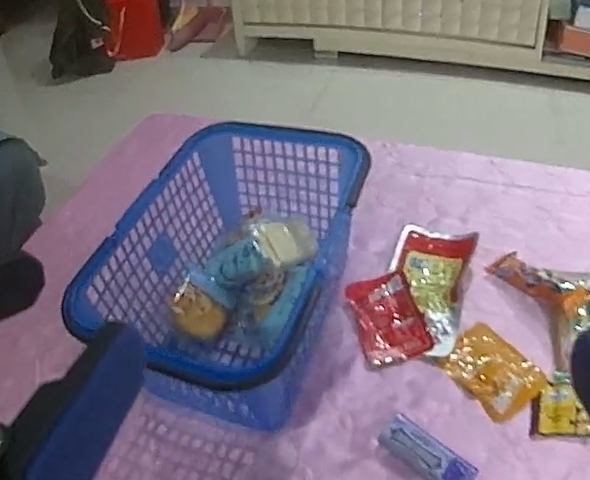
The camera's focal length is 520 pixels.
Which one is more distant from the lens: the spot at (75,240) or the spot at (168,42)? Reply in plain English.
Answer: Of the pair the spot at (75,240) and the spot at (168,42), the one farther out is the spot at (168,42).
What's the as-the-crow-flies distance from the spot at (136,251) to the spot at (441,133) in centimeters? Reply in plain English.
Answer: The actual distance between the spot at (136,251) and the spot at (441,133) is close to 113 centimetres.
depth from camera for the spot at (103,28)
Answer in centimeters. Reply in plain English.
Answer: The spot at (103,28) has a depth from the camera of 176 centimetres.
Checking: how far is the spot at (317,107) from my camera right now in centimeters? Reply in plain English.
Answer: The depth of the spot at (317,107) is 150 centimetres.
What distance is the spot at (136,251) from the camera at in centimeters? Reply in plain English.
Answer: The spot at (136,251) appears at a camera distance of 40 centimetres.
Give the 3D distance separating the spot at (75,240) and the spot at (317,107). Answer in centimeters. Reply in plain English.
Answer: The 3D distance between the spot at (75,240) and the spot at (317,107) comes to 108 centimetres.
